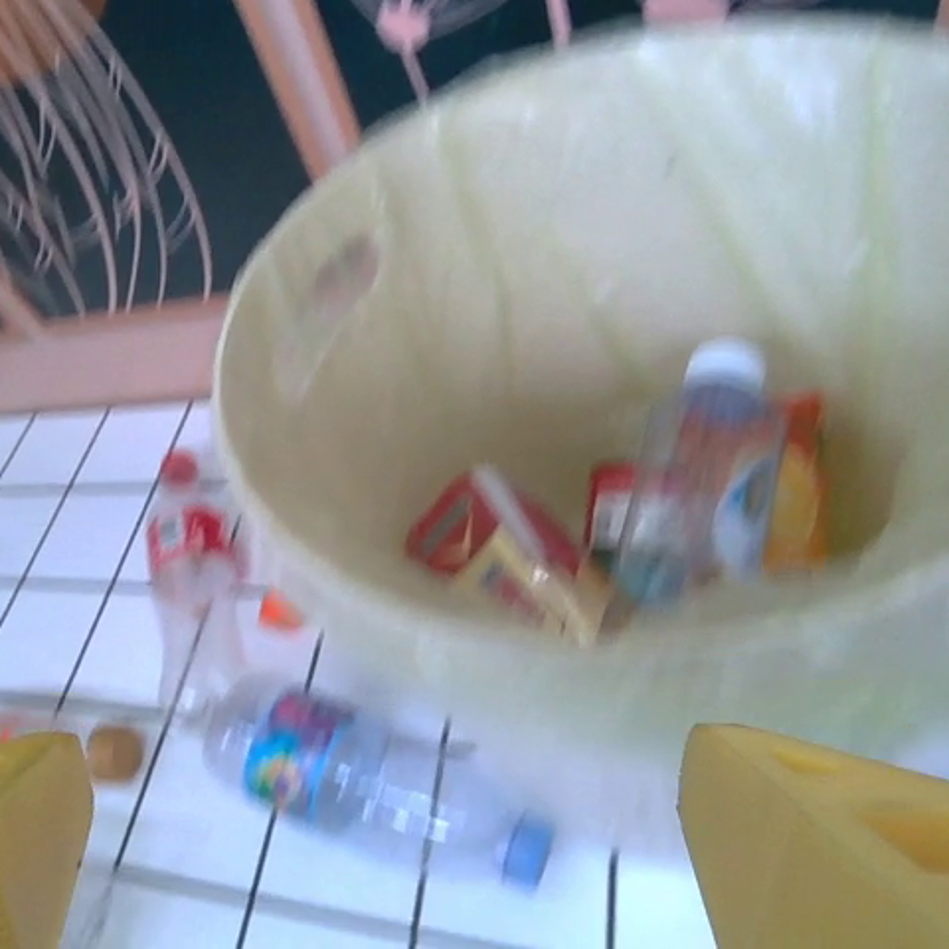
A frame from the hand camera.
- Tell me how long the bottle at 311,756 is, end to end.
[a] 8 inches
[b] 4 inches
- a
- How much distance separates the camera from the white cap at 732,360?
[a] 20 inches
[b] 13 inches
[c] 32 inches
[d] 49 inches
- b
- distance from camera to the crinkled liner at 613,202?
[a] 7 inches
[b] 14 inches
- b
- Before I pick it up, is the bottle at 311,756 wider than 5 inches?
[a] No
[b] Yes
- a
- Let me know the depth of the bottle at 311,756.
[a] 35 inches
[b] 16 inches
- b
